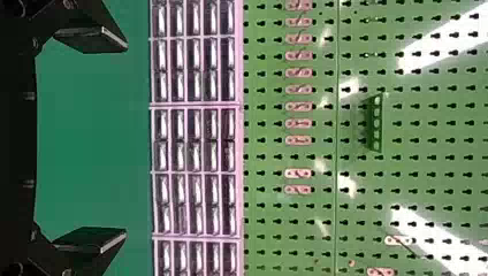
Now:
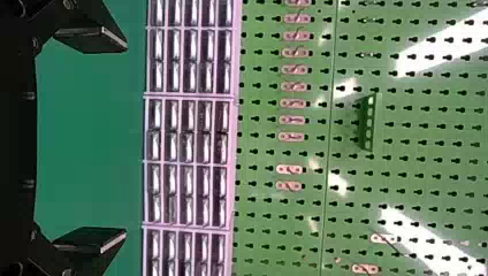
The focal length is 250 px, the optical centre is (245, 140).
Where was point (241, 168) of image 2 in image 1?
[248, 174]
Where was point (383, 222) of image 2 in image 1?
[397, 223]
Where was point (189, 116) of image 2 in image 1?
[195, 125]
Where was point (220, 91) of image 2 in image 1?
[225, 98]
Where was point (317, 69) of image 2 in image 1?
[321, 71]
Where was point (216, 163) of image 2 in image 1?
[224, 171]
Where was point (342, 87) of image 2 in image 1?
[347, 89]
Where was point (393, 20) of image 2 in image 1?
[396, 18]
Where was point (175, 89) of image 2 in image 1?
[180, 98]
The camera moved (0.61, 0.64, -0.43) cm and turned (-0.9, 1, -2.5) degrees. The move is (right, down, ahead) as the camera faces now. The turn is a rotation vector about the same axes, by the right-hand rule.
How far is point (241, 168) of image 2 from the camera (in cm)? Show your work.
Match in image 1: (248, 174)
Lens distortion: small
With the camera's turn undone = (248, 174) rotated by (0.9, -1, 2.5) degrees = (242, 170)
Parallax in y = 170 - 168 = 2 px, too small to triangulate
Depth ~ 76.2 cm
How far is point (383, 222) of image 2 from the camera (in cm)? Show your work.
Match in image 1: (397, 223)
Lens distortion: small
With the camera's turn undone = (397, 223) rotated by (0.9, -1, 2.5) degrees = (387, 224)
Parallax in x = 387 - 383 = 4 px, too small to triangulate
Depth ~ 75.0 cm
